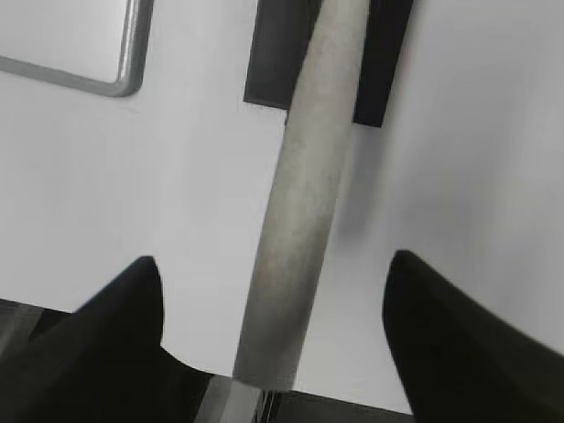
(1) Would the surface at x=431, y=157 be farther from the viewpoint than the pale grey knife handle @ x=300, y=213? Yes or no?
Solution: Yes
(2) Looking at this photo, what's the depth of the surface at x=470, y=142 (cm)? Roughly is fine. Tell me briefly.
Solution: Depth: 26cm.
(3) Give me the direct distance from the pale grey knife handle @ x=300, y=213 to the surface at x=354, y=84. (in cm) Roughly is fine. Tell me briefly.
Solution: Approximately 4cm.
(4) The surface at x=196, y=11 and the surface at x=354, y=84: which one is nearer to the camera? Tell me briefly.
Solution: Should be the surface at x=354, y=84.
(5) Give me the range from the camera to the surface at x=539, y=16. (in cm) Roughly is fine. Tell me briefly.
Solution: It's roughly 23cm from the lens.
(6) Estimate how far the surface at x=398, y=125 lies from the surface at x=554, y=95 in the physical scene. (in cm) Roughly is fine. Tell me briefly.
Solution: I get 8cm.
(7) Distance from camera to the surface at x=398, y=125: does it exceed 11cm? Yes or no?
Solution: Yes
